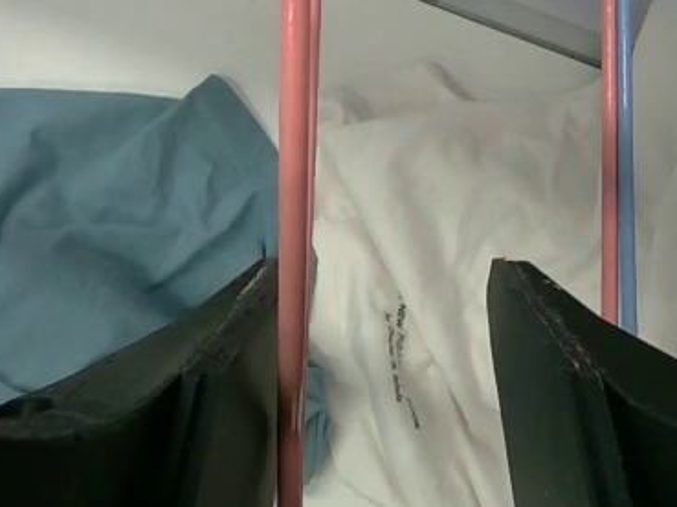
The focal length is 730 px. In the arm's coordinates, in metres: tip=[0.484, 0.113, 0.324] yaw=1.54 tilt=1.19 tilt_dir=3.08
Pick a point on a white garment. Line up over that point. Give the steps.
White garment: at (435, 232)
Where the gripper would land: (364, 376)
Offset right in the picture ≈ 0.045 m
Offset up in the picture ≈ 0.089 m
Picture right, in the arm's axes = (cos(yaw), sin(yaw)) = (cos(1.54), sin(1.54)) = (0.031, 1.000)
Picture up, in the arm's axes = (-sin(yaw), cos(yaw)) = (-1.000, 0.031)
Move = offset right · picture right + offset up · picture up = 0.045 · (0.031, 1.000) + 0.089 · (-1.000, 0.031) = (-0.088, 0.048) m
Target = tip + move = (0.484, 0.113) + (-0.088, 0.048) = (0.396, 0.161) m
Distance to move = √((-0.088)² + 0.048²) = 0.100 m
Lined up before the move (within 0.02 m)? 0.100 ≥ 0.02, so no
